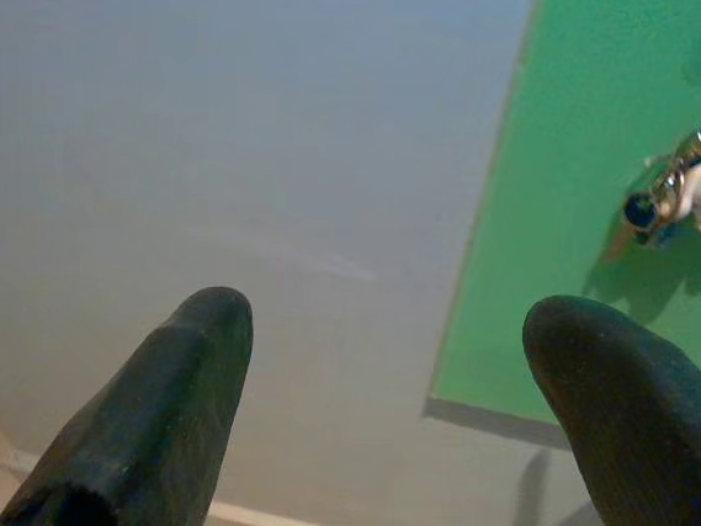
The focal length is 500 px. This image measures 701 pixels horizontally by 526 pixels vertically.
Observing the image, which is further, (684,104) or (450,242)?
(450,242)

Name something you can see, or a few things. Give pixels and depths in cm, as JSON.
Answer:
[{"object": "keys", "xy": [690, 196], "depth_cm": 22.1}]

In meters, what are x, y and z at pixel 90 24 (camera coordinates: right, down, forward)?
(-0.131, -0.120, 0.256)

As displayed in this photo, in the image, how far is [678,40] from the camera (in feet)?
0.669

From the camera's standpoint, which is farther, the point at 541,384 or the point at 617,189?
the point at 617,189

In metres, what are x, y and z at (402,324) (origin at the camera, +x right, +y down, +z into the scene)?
(0.037, 0.044, 0.357)

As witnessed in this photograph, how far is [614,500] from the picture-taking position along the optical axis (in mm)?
70

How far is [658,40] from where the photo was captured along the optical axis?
8.09 inches

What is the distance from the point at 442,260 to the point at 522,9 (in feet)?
0.479

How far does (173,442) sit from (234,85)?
235mm

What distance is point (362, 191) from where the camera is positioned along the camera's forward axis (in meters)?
0.292

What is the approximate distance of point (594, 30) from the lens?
20.8 centimetres

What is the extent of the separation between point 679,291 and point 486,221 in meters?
0.120

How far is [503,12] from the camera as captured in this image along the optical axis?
213 millimetres

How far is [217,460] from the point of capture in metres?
0.081

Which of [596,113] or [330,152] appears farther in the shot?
[330,152]

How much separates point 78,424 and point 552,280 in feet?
0.926

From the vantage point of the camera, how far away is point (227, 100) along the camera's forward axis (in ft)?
0.887
